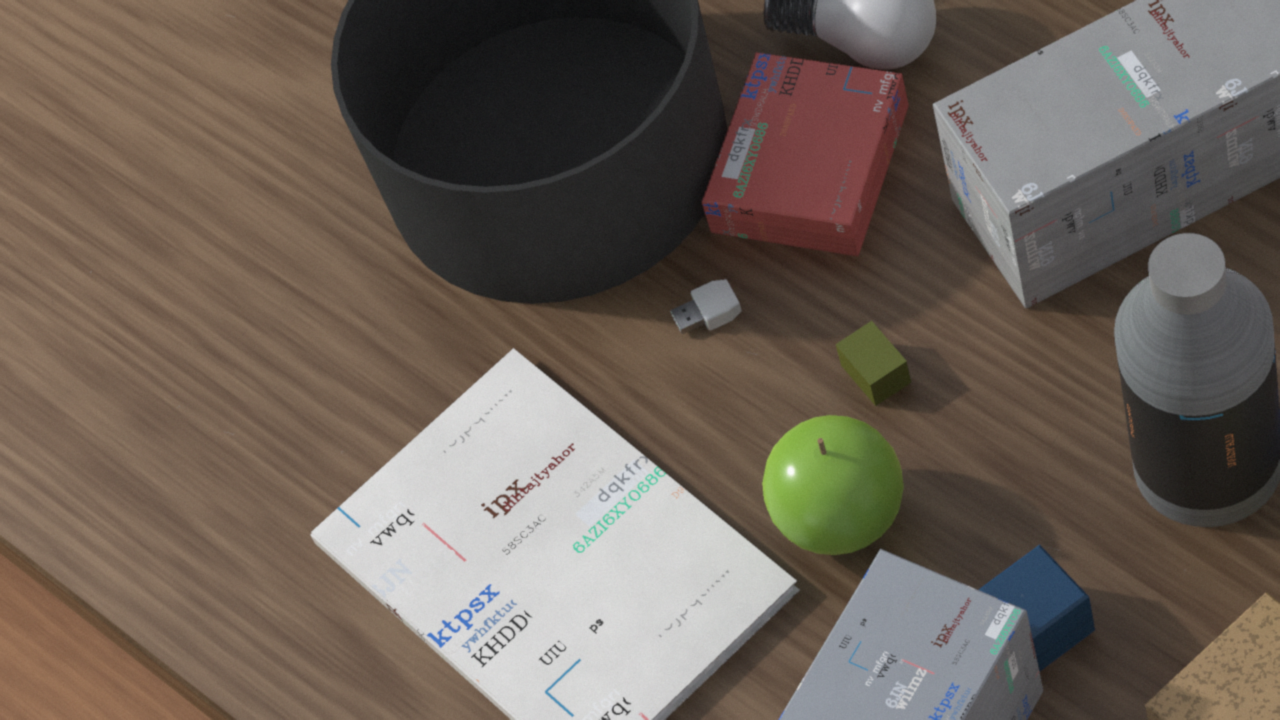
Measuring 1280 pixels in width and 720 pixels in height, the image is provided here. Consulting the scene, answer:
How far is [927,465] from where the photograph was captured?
1.568 m

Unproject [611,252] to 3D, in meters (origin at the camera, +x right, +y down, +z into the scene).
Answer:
(-0.013, -0.049, 1.626)

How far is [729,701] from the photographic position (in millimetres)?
1525

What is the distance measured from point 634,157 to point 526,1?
6.68 inches

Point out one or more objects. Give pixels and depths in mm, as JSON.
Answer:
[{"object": "bottle", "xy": [1199, 386], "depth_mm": 1434}, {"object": "USB stick", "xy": [707, 307], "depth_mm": 1622}]

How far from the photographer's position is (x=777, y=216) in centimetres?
162.4

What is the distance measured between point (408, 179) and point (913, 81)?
253 mm

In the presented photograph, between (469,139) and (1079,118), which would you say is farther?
(469,139)

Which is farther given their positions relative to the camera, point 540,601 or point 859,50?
point 859,50

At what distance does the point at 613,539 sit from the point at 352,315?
187mm

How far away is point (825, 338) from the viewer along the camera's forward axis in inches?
63.50

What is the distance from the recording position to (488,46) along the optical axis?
1733mm

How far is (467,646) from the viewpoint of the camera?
155.3 centimetres

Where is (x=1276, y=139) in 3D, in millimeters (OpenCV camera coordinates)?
(282, -98, 1586)

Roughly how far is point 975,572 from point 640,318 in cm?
20.8

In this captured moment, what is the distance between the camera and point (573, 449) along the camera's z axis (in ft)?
5.236

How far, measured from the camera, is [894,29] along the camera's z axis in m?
1.649
